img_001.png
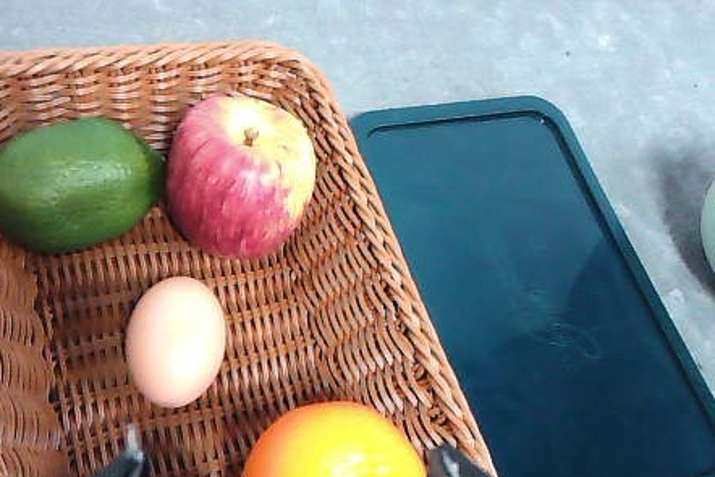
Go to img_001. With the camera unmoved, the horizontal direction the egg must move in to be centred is right.
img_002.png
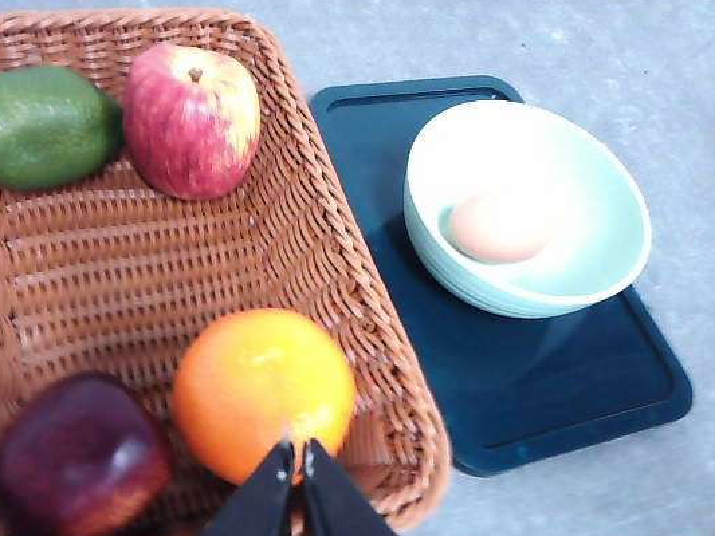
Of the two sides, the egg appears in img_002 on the right.
